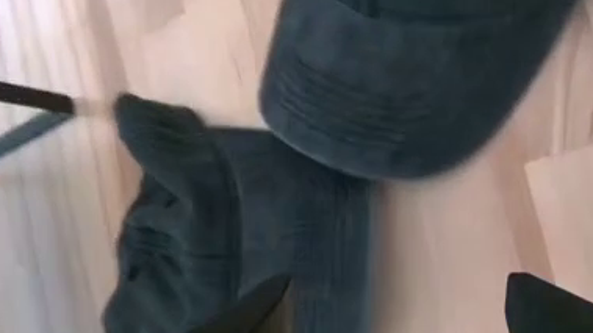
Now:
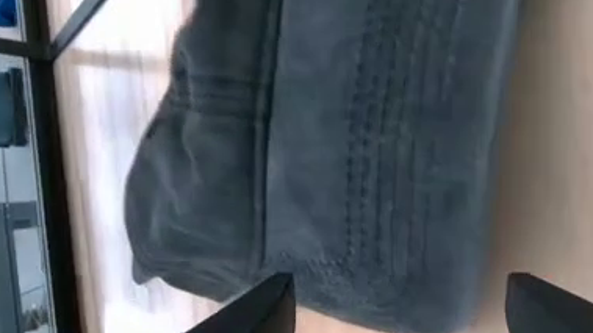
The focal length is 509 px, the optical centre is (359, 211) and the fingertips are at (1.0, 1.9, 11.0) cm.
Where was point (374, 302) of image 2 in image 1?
out of view
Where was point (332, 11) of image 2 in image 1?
[274, 216]
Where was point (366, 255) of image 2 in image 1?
out of view
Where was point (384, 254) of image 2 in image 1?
out of view
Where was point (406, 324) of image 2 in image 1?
out of view
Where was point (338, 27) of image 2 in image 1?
[279, 225]
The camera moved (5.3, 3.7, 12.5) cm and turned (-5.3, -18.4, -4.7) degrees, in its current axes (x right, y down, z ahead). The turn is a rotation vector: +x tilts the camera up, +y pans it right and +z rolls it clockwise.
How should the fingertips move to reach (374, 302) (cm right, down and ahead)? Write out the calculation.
In image 1: out of view, so can't triangulate
Depth by eye ≈ 16.4 cm
Right of the camera = (x − centre x) × depth ÷ focal length = (374 − 359) × 16.4 ÷ 509 = 0.5 cm
Down from the camera = (y − centre y) × depth ÷ focal length = (302 − 211) × 16.4 ÷ 509 = 2.9 cm
From the fingertips = (right, down, depth) − fingertips = (0.5, 2.9, 16.4) − (1.0, 1.9, 11.0) = (-0.5, 1.0, 5.4) cm
Would the fingertips close on that exact spot? no
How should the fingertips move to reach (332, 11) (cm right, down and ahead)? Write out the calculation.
In image 1: (274, 216)
Lens distortion: small
Without the rotation = (274, 216) rotated by (5.3, 18.4, 4.7) degrees = (441, 168)
Shift in y = 168 − 11 = 157 px
Pixels from centre = 168 − 211 = -43 px
Depth = (focal length × move down − pixels from centre × move ahead) ÷ shift = (509 × 3.7 − (-43) × 12.5) ÷ 157 = (1883.3 − (-537.5)) ÷ 157 = 2420.8 ÷ 157 = 15.4 cm
Right of the camera = (x − centre x) × depth ÷ focal length = (332 − 359) × 15.4 ÷ 509 = -0.8 cm
Down from the camera = (y − centre y) × depth ÷ focal length = (11 − 211) × 15.4 ÷ 509 = -6.1 cm
From the fingertips = (right, down, depth) − fingertips = (-0.8, -6.1, 15.4) − (1.0, 1.9, 11.0) = (-1.8, -8.0, 4.4) cm
Would the fingertips close on that exact spot? no
